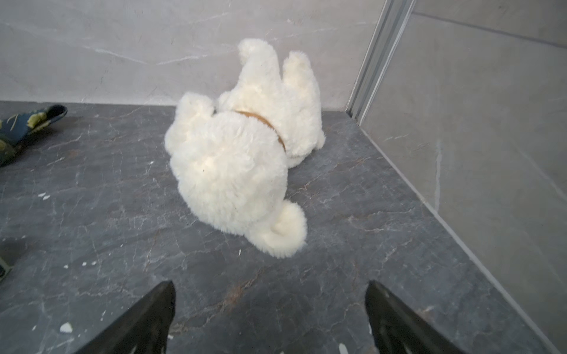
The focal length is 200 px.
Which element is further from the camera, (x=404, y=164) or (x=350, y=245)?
(x=404, y=164)

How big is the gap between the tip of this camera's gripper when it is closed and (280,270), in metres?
0.101

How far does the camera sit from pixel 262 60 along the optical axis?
0.228 m

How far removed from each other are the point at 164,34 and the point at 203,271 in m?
0.364

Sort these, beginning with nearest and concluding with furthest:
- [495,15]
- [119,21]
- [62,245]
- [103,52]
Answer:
[62,245], [495,15], [119,21], [103,52]

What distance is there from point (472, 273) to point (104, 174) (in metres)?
0.436

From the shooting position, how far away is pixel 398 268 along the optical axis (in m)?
0.207

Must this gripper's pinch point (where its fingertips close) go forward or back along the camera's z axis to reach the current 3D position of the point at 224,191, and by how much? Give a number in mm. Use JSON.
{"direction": "forward", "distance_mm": 57}

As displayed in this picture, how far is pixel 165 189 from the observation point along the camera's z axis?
24.2 cm

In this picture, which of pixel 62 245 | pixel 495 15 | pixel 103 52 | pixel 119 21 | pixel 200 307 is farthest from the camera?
pixel 103 52

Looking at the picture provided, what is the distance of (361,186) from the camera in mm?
287

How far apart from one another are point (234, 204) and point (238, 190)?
1.1 cm

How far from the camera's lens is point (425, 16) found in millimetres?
335

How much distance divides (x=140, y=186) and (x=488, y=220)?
0.451 meters

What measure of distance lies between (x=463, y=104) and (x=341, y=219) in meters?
0.245

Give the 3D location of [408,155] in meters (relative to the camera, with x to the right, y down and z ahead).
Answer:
(0.252, -0.039, 0.368)

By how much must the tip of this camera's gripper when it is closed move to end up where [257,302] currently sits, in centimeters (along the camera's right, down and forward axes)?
(-1.4, 4.9, 7.4)

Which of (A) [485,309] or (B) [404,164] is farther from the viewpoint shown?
(B) [404,164]

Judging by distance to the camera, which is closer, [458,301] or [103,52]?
[458,301]

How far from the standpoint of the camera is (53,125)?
0.302 meters

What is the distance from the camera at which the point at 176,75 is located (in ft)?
1.235

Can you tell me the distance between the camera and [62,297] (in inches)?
6.17

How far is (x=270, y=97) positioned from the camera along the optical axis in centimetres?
21.7

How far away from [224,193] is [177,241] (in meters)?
0.089

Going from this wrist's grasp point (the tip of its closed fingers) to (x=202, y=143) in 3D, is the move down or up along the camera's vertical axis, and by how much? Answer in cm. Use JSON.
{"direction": "up", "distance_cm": 7.5}

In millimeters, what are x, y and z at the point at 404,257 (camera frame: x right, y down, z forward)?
(143, 81, 216)

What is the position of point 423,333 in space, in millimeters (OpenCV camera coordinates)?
(47, 46, 62)
